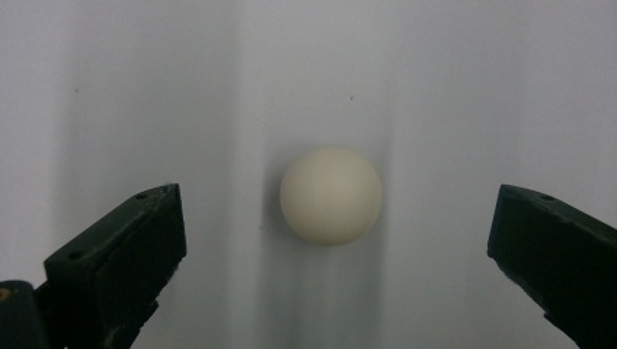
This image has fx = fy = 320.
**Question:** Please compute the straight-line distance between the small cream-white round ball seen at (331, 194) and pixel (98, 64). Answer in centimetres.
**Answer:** around 12.7 cm

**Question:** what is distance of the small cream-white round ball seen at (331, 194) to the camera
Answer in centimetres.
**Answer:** around 11.4 cm

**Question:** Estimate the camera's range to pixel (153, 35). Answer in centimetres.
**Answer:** around 14.8 cm

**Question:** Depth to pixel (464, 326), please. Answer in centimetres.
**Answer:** around 15.3 cm

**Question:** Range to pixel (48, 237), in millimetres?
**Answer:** around 150 mm

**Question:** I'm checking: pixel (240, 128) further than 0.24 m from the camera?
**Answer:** no

